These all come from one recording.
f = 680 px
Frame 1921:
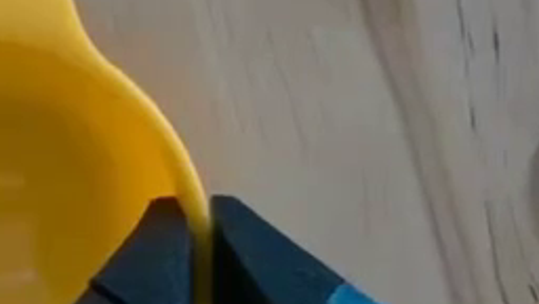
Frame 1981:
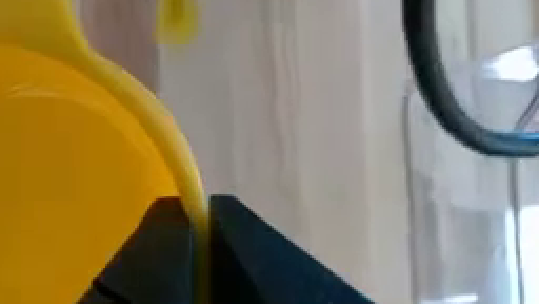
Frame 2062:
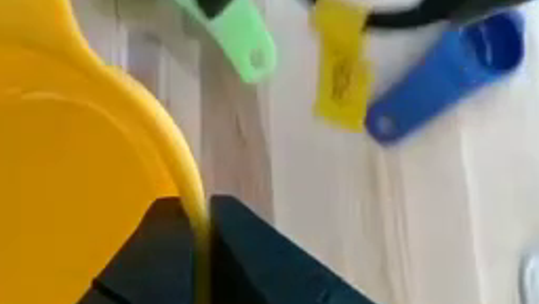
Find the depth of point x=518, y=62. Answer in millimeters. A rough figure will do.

The image puts point x=518, y=62 at a depth of 478 millimetres.

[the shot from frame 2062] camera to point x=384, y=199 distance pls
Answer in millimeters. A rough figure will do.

The camera is separated from point x=384, y=199 by 437 millimetres.

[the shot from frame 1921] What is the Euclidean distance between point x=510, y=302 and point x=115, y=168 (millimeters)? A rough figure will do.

Point x=510, y=302 and point x=115, y=168 sit about 89 millimetres from each other.

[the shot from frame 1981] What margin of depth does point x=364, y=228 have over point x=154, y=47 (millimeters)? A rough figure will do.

The distance from the camera to point x=364, y=228 exceeds that to point x=154, y=47 by 69 millimetres.

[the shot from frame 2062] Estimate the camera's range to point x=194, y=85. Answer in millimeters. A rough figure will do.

In camera coordinates, point x=194, y=85 has a depth of 398 millimetres.

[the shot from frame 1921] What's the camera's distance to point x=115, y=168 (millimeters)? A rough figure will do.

From the lens, point x=115, y=168 is about 121 millimetres away.

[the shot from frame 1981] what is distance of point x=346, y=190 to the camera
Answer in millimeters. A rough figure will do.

Point x=346, y=190 has a depth from the camera of 426 millimetres.

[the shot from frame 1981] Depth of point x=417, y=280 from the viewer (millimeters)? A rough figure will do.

Seen from the camera, point x=417, y=280 lies at a depth of 450 millimetres.

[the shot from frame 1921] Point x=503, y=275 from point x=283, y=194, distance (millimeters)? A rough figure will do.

Between point x=503, y=275 and point x=283, y=194, the distance is 50 millimetres.

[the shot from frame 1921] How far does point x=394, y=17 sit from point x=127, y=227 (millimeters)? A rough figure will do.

The actual distance between point x=127, y=227 and point x=394, y=17 is close to 67 millimetres.

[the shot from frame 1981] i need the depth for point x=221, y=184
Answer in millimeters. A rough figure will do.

In camera coordinates, point x=221, y=184 has a depth of 381 millimetres.

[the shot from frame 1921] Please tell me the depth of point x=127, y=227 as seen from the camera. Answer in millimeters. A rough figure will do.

The depth of point x=127, y=227 is 124 millimetres.

